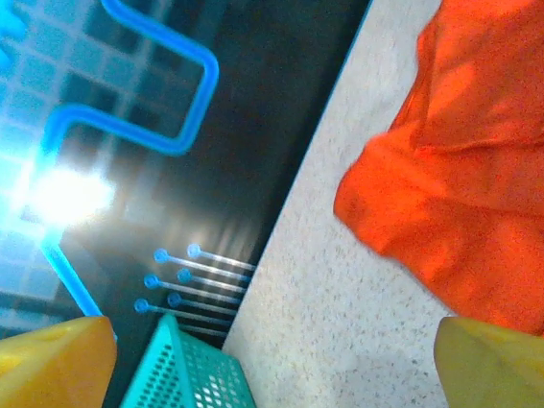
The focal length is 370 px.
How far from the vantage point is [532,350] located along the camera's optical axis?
7.3 centimetres

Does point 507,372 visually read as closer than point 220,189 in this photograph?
Yes

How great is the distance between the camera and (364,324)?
330mm

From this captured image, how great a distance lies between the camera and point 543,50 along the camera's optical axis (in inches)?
10.36

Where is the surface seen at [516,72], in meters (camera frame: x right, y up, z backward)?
(0.180, 0.097, -0.273)

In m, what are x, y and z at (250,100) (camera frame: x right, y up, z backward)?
(-0.027, 0.133, -0.479)

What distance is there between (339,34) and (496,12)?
23.6cm

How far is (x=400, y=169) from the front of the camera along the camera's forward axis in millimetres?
319

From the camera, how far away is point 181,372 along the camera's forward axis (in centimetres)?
36.7

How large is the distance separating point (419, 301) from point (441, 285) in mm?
28

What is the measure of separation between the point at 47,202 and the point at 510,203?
44.9cm

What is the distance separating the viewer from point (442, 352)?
9.1 centimetres

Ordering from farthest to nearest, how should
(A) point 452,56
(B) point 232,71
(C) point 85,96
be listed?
(B) point 232,71, (C) point 85,96, (A) point 452,56

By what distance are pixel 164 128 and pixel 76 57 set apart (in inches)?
4.62

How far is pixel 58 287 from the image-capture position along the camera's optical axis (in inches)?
17.61

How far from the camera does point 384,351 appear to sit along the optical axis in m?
0.305

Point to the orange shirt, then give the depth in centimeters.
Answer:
[478,163], 27.6 centimeters

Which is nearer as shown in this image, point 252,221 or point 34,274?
point 34,274
